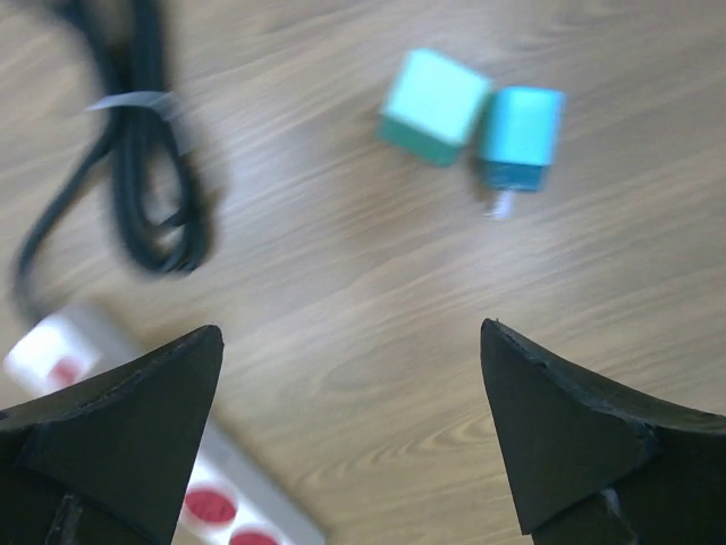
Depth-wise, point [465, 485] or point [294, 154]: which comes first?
point [294, 154]
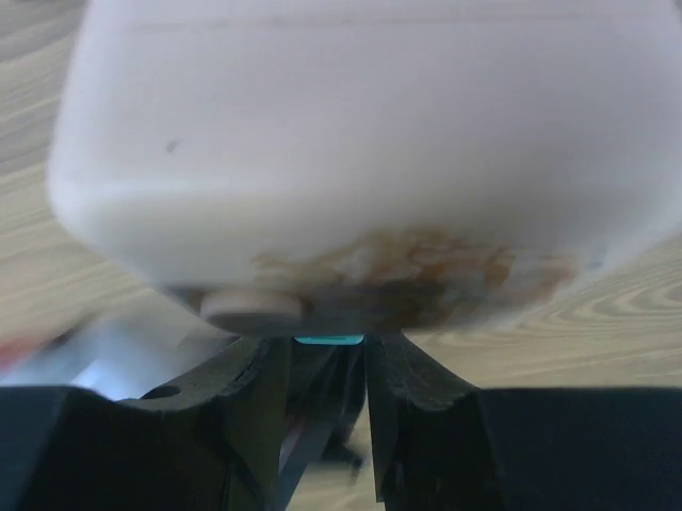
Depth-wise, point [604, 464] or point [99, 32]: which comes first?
point [604, 464]
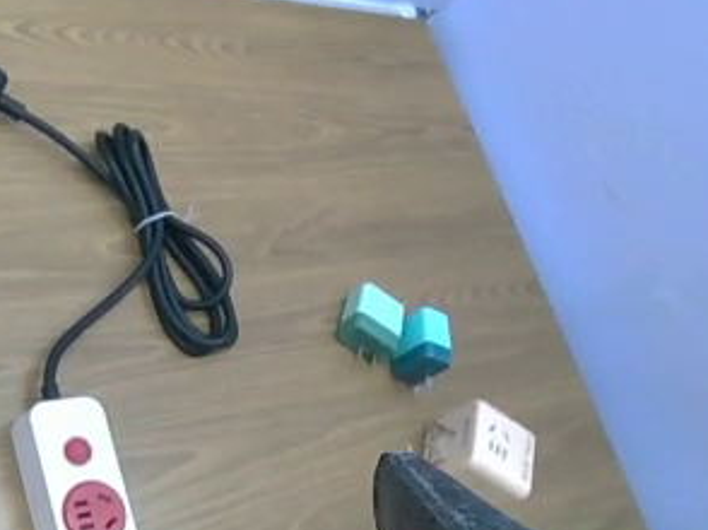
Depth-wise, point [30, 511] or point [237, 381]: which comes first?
point [30, 511]
